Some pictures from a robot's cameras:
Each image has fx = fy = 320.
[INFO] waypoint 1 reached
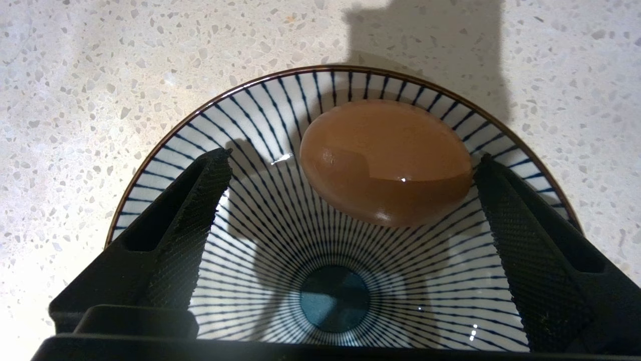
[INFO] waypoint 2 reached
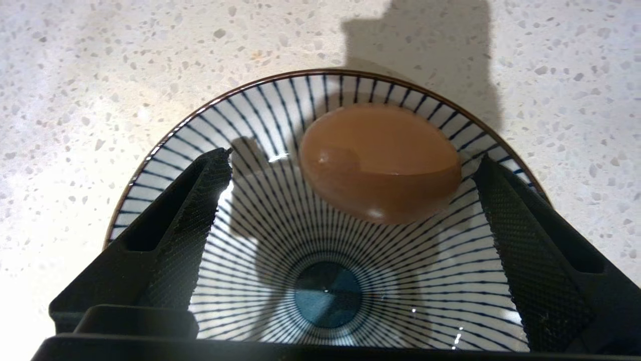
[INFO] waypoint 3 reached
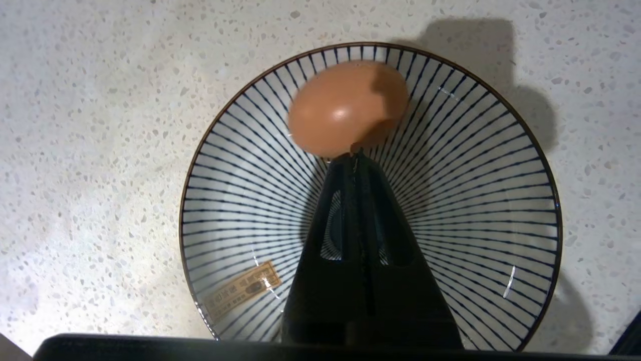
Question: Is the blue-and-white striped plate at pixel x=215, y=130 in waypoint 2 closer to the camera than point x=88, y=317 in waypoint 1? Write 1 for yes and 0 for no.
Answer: 0

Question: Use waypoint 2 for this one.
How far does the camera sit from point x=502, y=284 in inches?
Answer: 4.9 inches

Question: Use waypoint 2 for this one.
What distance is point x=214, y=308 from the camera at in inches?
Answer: 5.8 inches

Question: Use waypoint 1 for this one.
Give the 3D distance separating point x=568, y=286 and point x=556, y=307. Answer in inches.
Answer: 0.3 inches

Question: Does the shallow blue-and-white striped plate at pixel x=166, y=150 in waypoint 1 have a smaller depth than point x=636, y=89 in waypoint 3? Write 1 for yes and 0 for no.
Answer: 1

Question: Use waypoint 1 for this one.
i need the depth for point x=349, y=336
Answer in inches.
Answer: 5.9 inches

